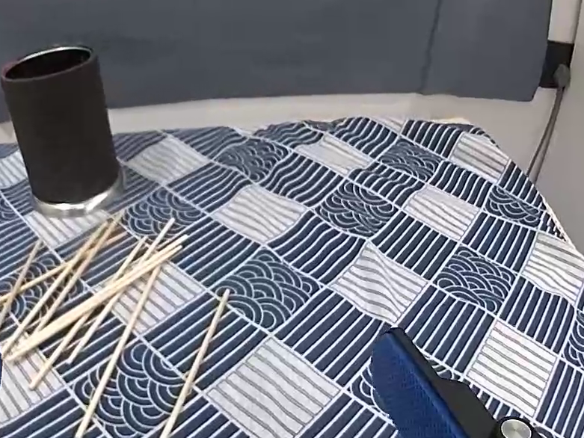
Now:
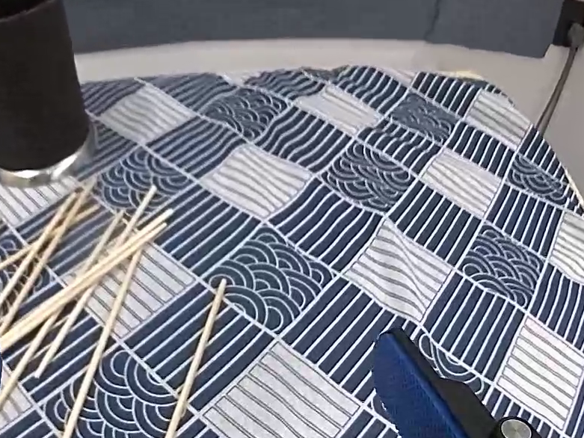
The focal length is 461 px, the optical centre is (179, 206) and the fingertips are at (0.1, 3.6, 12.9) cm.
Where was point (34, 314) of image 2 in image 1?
[68, 315]
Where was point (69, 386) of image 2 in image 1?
[96, 370]
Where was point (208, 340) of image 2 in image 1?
[212, 336]
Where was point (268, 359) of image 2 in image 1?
[262, 351]
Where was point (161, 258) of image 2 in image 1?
[176, 274]
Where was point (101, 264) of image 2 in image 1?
[126, 277]
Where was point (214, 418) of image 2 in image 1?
[215, 396]
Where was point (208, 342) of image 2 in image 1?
[213, 338]
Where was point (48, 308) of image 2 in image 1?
[80, 310]
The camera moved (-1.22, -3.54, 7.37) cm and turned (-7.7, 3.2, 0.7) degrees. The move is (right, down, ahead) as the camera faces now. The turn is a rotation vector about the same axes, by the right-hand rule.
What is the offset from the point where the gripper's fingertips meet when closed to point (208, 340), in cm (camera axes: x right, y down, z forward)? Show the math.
Same point in image 1: (212, 336)
Lens distortion: small
Without the rotation = (212, 336) rotated by (7.7, -3.2, -0.7) degrees = (187, 271)
Parallax in y = 271 − 340 = -69 px
Pixels from centre = 271 − 206 = 65 px
Depth = (focal length × move down − pixels from centre × move ahead) / parallax = (461 × (-3.54) − 65 × 7.37) / (-69) = (-1631.94 − 479.05) / (-69) = -2110.99 / (-69) = 30.6 cm
Right of the camera ≈ 2.0 cm
Down from the camera ≈ 9.2 cm
Offset = (right, down, depth) − fingertips = (2.0, 9.2, 30.6) − (0.1, 3.6, 12.9) = (1.9, 5.6, 17.7) cm
Is that point where the fingertips would close? no
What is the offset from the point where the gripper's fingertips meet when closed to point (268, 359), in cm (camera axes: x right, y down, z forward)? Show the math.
Same point in image 1: (262, 351)
Lens distortion: small
Without the rotation = (262, 351) rotated by (7.7, -3.2, -0.7) degrees = (235, 284)
Parallax in y = 284 − 359 = -75 px
Pixels from centre = 284 − 206 = 78 px
Depth = (focal length × move down − pixels from centre × move ahead) / parallax = (461 × (-3.54) − 78 × 7.37) / (-75) = (-1631.94 − 574.86) / (-75) = -2206.8 / (-75) = 29.4 cm
Right of the camera ≈ 5.9 cm
Down from the camera ≈ 10.2 cm
Offset = (right, down, depth) − fingertips = (5.9, 10.2, 29.4) − (0.1, 3.6, 12.9) = (5.8, 6.6, 16.5) cm
Is that point where the fingertips would close? no
